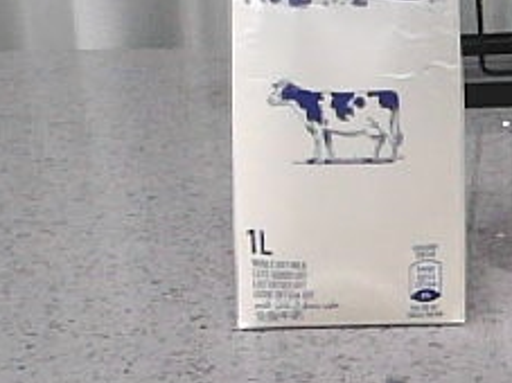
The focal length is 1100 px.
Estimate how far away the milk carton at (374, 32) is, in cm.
31.8
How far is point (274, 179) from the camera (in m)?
0.334
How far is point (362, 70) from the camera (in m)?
0.319
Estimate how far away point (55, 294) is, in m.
0.388
